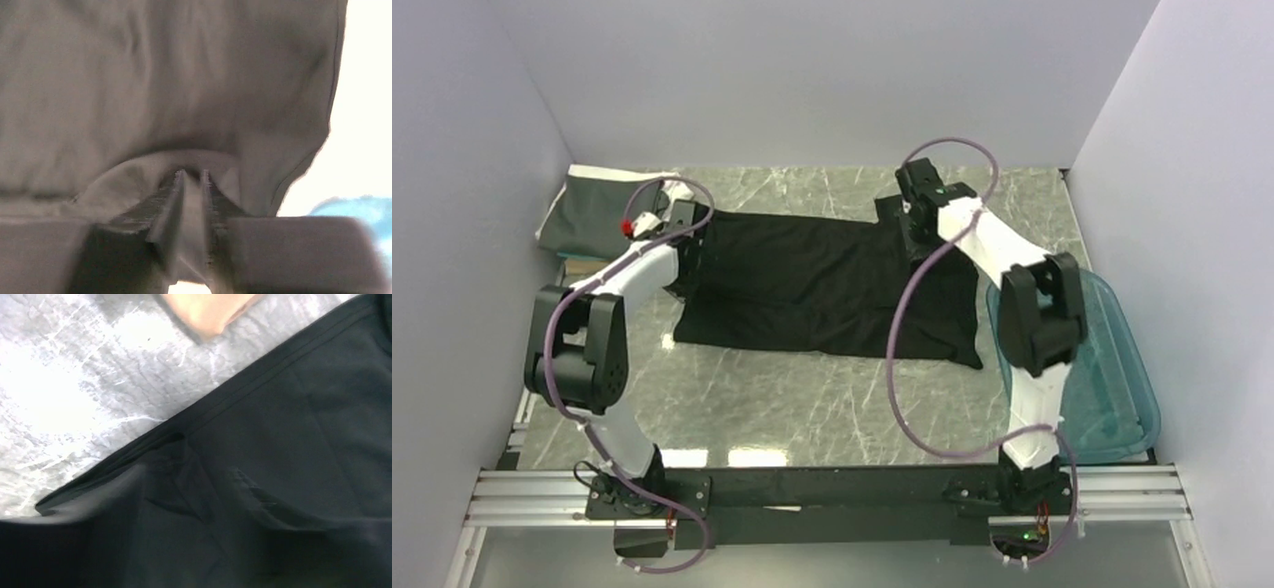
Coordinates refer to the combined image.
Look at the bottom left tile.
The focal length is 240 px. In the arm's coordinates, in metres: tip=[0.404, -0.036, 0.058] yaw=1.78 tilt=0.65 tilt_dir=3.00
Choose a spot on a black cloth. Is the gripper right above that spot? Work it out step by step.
Black cloth: pixel (257, 453)
Where the gripper would land: (174, 449)
Offset right in the image ≈ 0.072 m
Offset up in the image ≈ -0.007 m
Image right, in the arm's axes = (cos(yaw), sin(yaw)) = (cos(1.78), sin(1.78)) = (-0.208, 0.978)
Image up, in the arm's axes = (-sin(yaw), cos(yaw)) = (-0.978, -0.208)
Move = offset right * image right + offset up * image up = 0.072 * (-0.208, 0.978) + (-0.007) * (-0.978, -0.208) = (-0.008, 0.072) m
New position = tip + move = (0.404, -0.036) + (-0.008, 0.072) = (0.396, 0.036) m
Length of the move = sqrt((-0.008)^2 + 0.072^2) = 0.072 m
Lined up (within 0.02 m)? 0.072 >= 0.02, so no
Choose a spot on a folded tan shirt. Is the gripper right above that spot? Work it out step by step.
Folded tan shirt: pixel (211, 312)
Where the gripper would land: (174, 449)
Offset right in the image ≈ 0.018 m
Offset up in the image ≈ 0.093 m
Image right, in the arm's axes = (cos(yaw), sin(yaw)) = (cos(1.78), sin(1.78)) = (-0.208, 0.978)
Image up, in the arm's axes = (-sin(yaw), cos(yaw)) = (-0.978, -0.208)
Move = offset right * image right + offset up * image up = 0.018 * (-0.208, 0.978) + 0.093 * (-0.978, -0.208) = (-0.095, -0.002) m
New position = tip + move = (0.404, -0.036) + (-0.095, -0.002) = (0.309, -0.038) m
Length of the move = sqrt((-0.095)^2 + (-0.002)^2) = 0.095 m
Lined up (within 0.02 m)? 0.095 >= 0.02, so no
